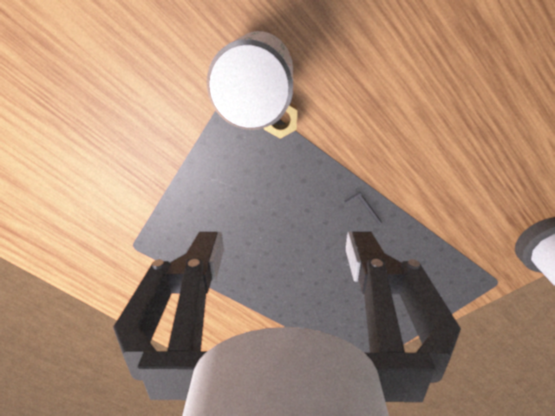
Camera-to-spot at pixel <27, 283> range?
About 1491 mm
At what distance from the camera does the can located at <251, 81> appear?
About 268 mm
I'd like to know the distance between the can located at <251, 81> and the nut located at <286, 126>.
About 121 mm
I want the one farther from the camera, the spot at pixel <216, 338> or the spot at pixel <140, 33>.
The spot at pixel <216, 338>
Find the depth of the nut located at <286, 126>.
About 384 mm
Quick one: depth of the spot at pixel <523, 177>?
About 427 mm
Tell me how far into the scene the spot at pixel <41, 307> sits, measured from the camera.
About 1574 mm
